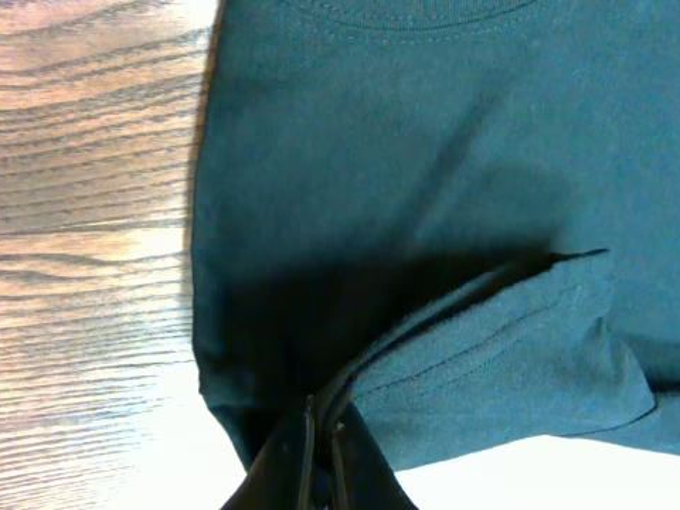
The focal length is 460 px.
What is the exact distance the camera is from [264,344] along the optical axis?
0.181 metres

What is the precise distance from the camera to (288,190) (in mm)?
165

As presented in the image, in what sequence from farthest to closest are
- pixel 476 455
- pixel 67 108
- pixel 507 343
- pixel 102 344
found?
pixel 476 455 → pixel 507 343 → pixel 102 344 → pixel 67 108

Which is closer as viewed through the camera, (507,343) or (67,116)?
(67,116)

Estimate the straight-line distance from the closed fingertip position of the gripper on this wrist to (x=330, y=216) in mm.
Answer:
91

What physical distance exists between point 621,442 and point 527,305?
0.120m

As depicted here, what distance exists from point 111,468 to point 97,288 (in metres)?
0.083

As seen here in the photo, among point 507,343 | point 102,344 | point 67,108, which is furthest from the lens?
point 507,343

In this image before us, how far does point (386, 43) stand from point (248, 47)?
46 millimetres

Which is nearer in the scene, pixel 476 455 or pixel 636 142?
pixel 636 142

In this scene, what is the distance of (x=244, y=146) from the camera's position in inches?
6.18

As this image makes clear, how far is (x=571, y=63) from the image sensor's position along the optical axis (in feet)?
0.562

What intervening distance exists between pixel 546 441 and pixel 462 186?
0.498 ft

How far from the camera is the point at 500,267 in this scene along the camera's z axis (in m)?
0.191

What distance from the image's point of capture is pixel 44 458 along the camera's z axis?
0.181 meters

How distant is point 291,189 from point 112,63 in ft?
0.226

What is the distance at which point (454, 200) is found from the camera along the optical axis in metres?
0.180

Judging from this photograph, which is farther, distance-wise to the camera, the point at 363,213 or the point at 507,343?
the point at 507,343

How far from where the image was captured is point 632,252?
0.682ft

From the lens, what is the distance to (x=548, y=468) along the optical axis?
252mm

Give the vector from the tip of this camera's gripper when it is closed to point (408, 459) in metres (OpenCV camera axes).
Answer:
(0.036, 0.061, 0.119)

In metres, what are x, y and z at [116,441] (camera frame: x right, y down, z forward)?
(-0.092, 0.077, 0.186)

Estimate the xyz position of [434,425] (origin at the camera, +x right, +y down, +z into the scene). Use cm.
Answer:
(4.3, 7.7, 21.0)

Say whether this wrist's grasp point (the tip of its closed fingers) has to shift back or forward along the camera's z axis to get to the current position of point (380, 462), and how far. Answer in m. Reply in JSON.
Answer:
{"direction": "back", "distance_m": 0.029}

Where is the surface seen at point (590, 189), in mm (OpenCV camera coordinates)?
(103, -27, 192)

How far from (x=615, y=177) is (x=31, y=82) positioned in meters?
0.217

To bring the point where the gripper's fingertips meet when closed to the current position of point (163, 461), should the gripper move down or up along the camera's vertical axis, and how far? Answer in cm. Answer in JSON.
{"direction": "down", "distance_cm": 5.5}
